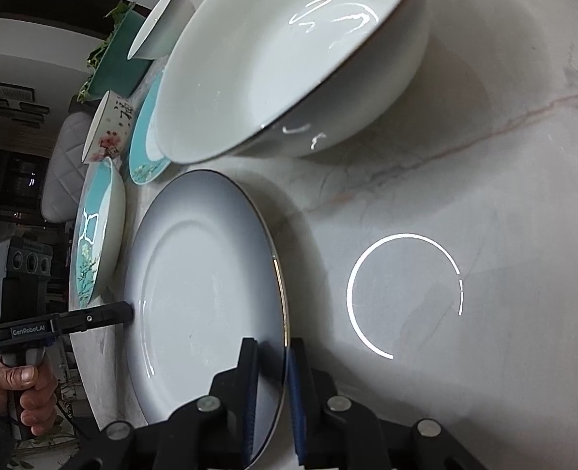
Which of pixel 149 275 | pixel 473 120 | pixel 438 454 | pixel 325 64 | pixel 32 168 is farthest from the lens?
pixel 32 168

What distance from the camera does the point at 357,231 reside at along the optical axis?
0.124m

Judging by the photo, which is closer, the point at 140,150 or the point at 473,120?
the point at 473,120

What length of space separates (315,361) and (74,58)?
2586 millimetres

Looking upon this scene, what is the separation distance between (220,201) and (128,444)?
0.418 ft

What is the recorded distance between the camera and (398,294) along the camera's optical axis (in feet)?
0.352

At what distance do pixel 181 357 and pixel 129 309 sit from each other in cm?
9.5

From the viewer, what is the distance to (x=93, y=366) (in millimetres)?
354

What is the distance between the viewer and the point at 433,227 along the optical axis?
10.4 cm

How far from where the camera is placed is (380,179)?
0.122 metres

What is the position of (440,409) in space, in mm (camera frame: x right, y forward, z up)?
(57, 85, -61)

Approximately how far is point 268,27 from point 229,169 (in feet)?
0.391

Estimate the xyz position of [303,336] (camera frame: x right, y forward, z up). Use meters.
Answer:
(0.007, 0.130, -0.046)

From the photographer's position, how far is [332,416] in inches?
2.74

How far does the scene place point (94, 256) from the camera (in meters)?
0.385

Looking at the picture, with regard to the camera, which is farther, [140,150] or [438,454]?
[140,150]

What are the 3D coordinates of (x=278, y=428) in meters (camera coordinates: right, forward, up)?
(-0.004, 0.125, -0.095)

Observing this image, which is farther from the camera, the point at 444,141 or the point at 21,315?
the point at 21,315

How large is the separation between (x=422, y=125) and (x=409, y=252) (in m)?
0.056

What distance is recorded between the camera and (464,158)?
100 millimetres

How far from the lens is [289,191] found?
155 millimetres

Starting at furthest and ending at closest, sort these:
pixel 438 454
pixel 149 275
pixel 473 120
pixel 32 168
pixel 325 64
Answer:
pixel 32 168, pixel 149 275, pixel 325 64, pixel 473 120, pixel 438 454

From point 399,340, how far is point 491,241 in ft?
0.168
